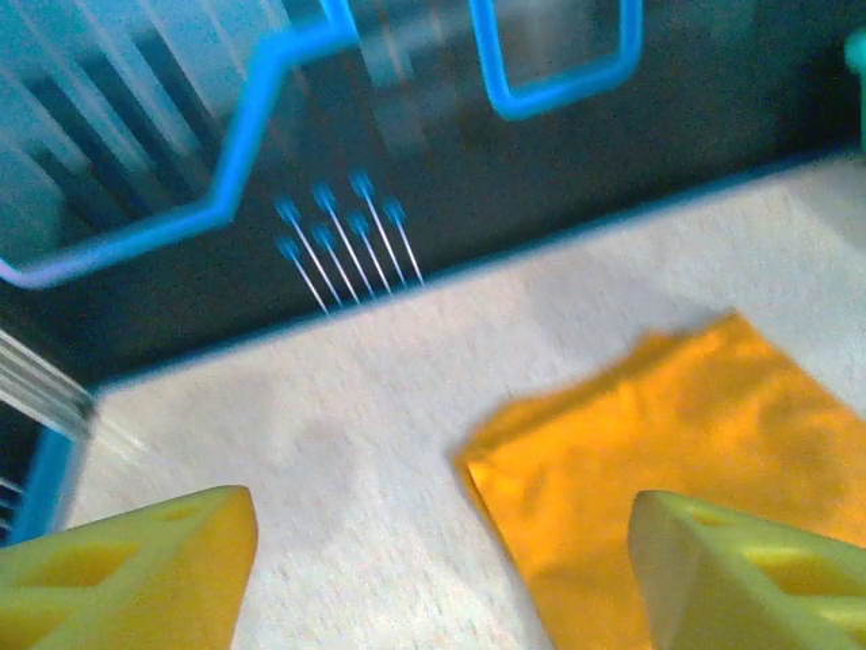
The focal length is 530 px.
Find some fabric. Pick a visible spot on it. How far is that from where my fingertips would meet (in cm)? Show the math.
Where the fingertips would meet: pixel (440, 517), depth ≈ 9.3 cm
Fabric: pixel (708, 416), depth ≈ 38.1 cm
Ahead = object depth - fingertip depth = 38.1 - 9.3 = 28.8 cm
Right of the fingertips ≈ 19.9 cm
Down from the fingertips ≈ 3.3 cm
Straight-line distance = sqrt(ahead^2 + right^2 + down^2) = sqrt(28.8^2 + 19.9^2 + 3.3^2) = 35.2 cm
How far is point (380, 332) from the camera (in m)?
0.532
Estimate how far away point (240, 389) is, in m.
0.534
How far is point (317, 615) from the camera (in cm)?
37.7
